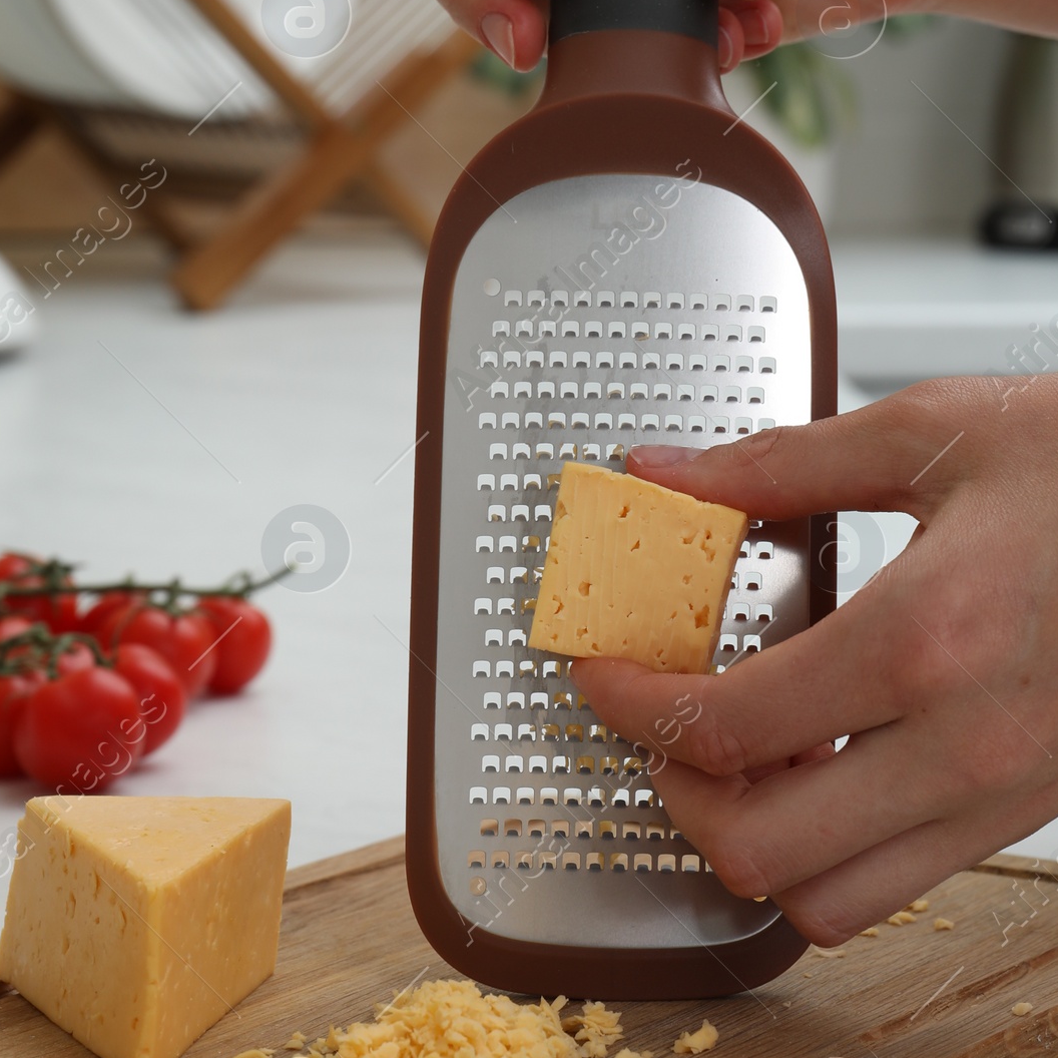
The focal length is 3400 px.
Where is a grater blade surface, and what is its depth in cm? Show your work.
Location: (528, 405)
Edges: (550, 939), (636, 174)
Size in pixels = sqrt((636 - 550)^2 + (939 - 174)^2) = 770 px
Actual size: about 16.1 cm
Distance from the camera = focal length * actual size / size in pixels = 3400 * 16.1 / 770 = 71.1 cm
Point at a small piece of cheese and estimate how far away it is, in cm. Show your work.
Location: (143, 917)
Edges: (16, 989), (288, 833)
Size in pixels = sqrt((288 - 16)^2 + (989 - 833)^2) = 314 px
Actual size: about 6.2 cm
Distance from the camera = focal length * actual size / size in pixels = 3400 * 6.2 / 314 = 67.1 cm
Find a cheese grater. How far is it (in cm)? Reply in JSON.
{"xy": [600, 367], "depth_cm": 71.7}
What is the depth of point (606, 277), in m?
0.714
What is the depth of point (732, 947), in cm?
69.6
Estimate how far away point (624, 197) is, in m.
0.709
